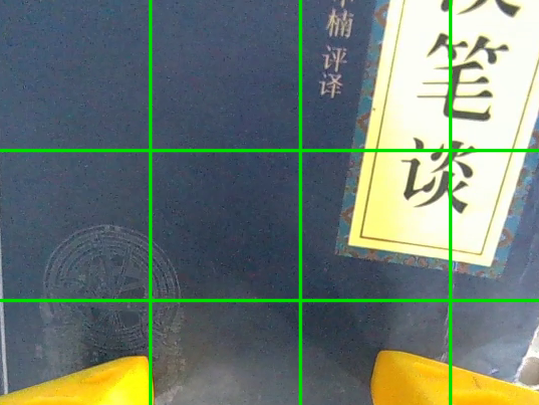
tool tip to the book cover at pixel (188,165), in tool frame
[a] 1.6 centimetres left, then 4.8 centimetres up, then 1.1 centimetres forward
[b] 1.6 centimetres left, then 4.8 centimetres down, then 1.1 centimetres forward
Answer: a
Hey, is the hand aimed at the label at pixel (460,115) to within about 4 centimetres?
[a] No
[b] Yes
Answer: a
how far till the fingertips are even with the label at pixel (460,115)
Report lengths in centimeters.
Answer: 1.0 centimetres
